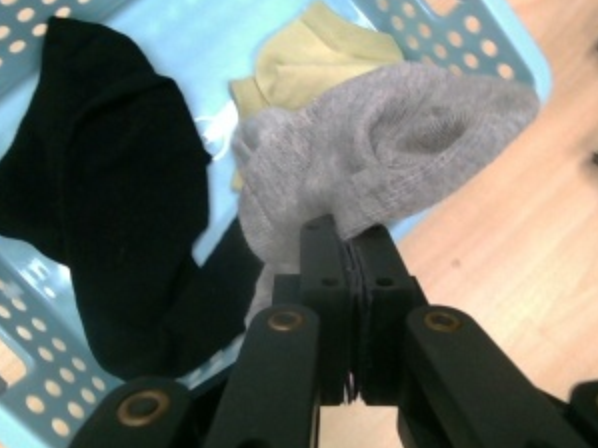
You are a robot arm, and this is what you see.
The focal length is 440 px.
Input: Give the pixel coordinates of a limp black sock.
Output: (x=115, y=215)
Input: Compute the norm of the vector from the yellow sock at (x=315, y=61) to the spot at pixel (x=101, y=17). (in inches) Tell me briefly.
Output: It's about 5.0 inches.
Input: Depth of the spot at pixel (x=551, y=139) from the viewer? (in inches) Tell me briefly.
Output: It's about 12.2 inches away.
